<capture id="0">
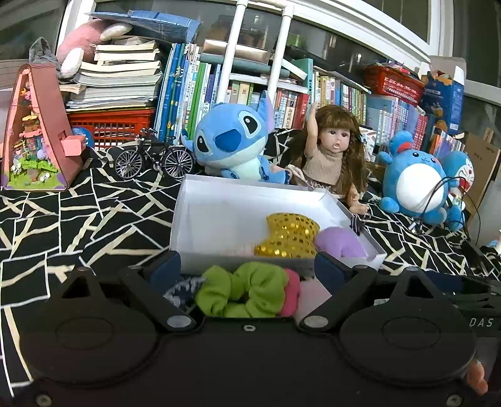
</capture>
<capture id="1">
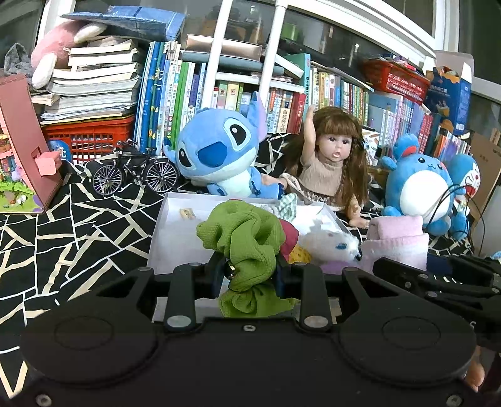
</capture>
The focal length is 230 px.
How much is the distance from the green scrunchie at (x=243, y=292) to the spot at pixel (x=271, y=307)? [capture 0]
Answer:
Roughly 30 mm
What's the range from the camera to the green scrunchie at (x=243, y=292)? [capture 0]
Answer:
Roughly 202 mm
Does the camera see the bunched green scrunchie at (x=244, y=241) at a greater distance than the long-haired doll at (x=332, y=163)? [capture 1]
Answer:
No
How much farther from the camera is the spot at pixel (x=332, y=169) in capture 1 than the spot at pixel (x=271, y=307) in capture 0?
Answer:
268 mm
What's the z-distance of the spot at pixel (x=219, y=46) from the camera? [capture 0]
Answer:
Roughly 456 mm
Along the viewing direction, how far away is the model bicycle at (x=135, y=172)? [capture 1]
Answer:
Roughly 416 mm
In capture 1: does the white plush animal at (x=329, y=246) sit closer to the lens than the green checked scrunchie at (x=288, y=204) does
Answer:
Yes
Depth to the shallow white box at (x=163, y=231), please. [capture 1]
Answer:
Roughly 317 mm
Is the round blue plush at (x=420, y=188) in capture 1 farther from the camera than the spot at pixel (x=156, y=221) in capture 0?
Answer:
Yes
